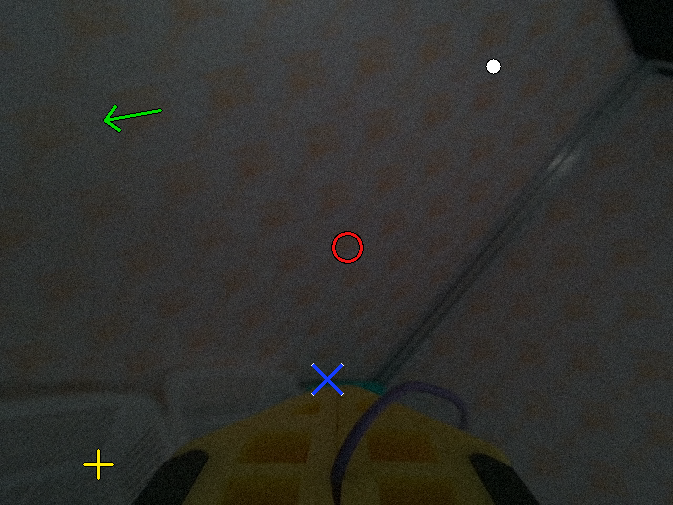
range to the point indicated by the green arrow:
427 mm
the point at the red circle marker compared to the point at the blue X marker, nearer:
the point at the red circle marker
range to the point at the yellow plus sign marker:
566 mm
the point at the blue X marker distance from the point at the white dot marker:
688 mm
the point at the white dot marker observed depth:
615 mm
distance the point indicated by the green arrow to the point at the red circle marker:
403 mm
